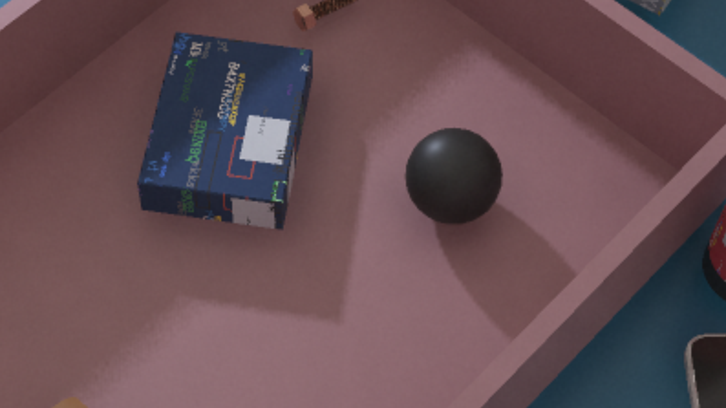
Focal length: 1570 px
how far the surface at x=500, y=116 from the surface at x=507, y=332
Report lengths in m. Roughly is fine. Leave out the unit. 0.12
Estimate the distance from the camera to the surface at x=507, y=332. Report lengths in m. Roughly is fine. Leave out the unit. 0.75
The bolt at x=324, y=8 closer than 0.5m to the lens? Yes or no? no
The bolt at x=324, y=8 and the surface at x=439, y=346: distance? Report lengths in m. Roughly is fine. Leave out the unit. 0.20
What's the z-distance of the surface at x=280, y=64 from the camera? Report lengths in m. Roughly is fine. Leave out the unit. 0.79
